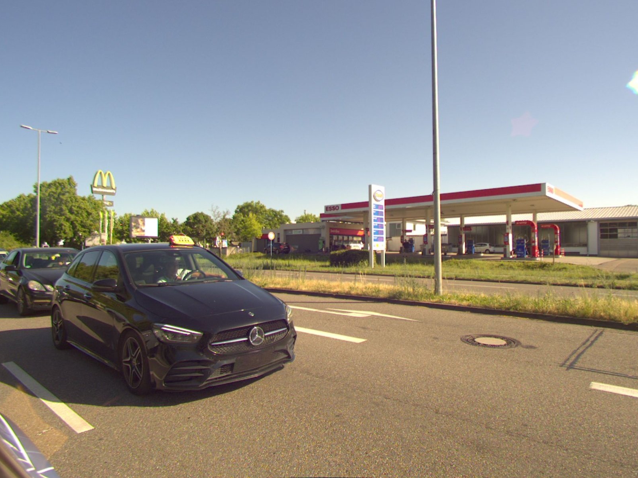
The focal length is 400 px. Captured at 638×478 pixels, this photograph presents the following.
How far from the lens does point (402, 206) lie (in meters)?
38.8

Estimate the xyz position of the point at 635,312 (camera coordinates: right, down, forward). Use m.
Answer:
(5.61, 1.26, 6.91)

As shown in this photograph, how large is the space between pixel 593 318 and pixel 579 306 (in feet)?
1.37

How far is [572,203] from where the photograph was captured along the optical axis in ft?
123

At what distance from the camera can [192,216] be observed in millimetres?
73785

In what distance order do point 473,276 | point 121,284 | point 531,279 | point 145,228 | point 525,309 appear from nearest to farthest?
point 121,284
point 525,309
point 531,279
point 473,276
point 145,228

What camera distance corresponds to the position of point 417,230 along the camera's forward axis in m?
73.2

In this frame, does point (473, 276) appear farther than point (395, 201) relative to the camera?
No

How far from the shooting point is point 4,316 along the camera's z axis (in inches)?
350

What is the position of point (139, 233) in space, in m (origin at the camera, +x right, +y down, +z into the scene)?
(-24.24, -0.75, 54.52)

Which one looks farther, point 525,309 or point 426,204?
point 426,204

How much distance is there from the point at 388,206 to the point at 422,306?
31569 mm

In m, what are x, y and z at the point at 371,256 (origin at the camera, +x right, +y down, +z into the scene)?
(4.12, 1.36, 30.94)

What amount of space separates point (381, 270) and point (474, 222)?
34.9 m

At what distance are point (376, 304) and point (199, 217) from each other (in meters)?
67.1

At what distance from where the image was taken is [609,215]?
4807cm

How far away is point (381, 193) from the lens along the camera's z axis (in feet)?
104

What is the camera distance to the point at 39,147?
30630mm

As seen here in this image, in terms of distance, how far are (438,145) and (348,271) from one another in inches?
737

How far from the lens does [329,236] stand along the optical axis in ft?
181

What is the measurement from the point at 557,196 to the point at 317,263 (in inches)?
833

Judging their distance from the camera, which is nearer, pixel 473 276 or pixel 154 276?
pixel 154 276

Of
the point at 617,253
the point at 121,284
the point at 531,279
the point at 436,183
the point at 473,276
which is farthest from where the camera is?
the point at 617,253
